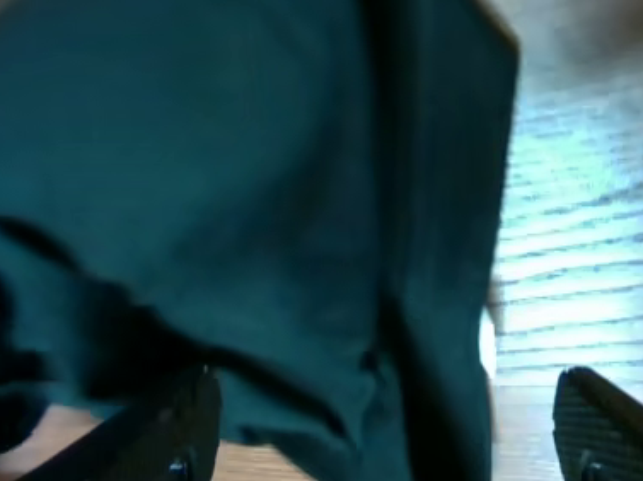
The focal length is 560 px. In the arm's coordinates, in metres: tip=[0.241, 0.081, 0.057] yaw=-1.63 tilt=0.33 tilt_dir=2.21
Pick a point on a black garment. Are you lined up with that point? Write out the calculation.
Black garment: pixel (176, 166)
Going straight down, the gripper lands at: (445, 194)
Error right in the image: about -0.071 m
Error up in the image: about 0.001 m
Image right, in the arm's axes = (cos(yaw), sin(yaw)) = (cos(-1.63), sin(-1.63)) = (-0.059, -0.998)
Image up, in the arm's axes = (-sin(yaw), cos(yaw)) = (0.998, -0.059)
Move = error right * image right + error up * image up = -0.071 * (-0.059, -0.998) + 0.001 * (0.998, -0.059) = (0.005, 0.071) m
Goal = tip + move = (0.241, 0.081) + (0.005, 0.071) = (0.246, 0.152) m
Distance to move = sqrt(0.005^2 + 0.071^2) = 0.071 m
Lined up (within 0.02 m)? 0.071 >= 0.02, so no
